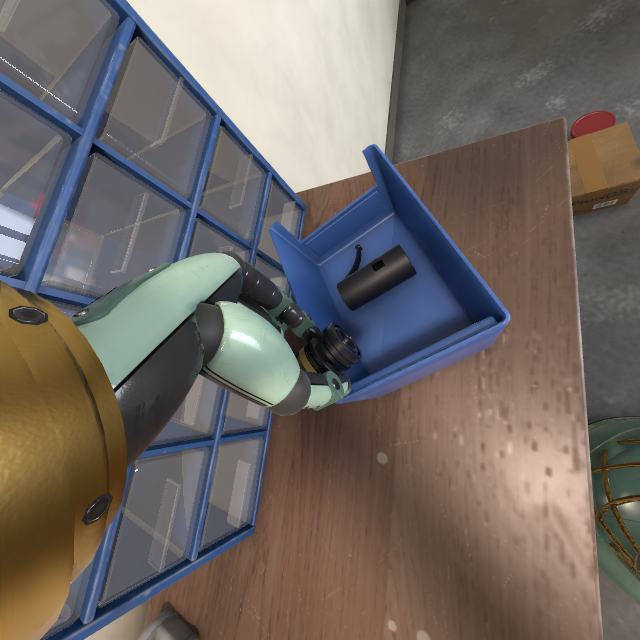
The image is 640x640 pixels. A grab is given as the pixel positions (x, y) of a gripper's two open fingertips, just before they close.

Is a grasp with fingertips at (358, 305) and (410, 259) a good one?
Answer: No

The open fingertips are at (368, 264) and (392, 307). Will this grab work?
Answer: Yes

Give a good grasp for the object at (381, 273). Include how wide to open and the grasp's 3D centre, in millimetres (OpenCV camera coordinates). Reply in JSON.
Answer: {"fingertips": [[364, 258], [399, 314]], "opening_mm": 77, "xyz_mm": [63, -37, 273]}

